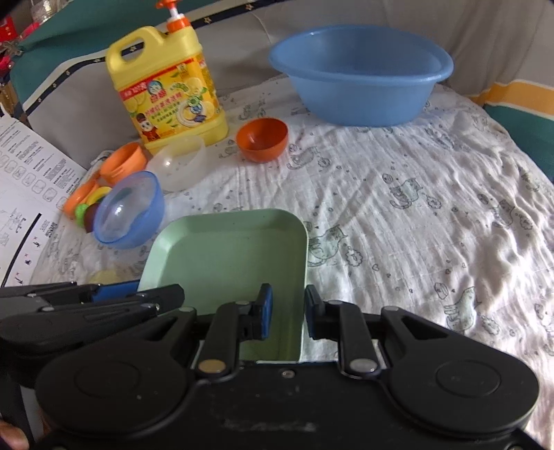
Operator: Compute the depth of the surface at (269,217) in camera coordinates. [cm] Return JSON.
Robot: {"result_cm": 18.8}
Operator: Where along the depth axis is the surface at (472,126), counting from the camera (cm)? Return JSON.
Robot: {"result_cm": 28.2}
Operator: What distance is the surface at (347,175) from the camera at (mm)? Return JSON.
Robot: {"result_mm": 272}
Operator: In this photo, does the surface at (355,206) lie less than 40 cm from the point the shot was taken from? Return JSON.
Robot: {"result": true}
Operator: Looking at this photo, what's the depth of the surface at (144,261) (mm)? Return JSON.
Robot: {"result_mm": 255}
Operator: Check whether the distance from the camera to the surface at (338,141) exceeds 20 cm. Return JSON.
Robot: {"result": true}
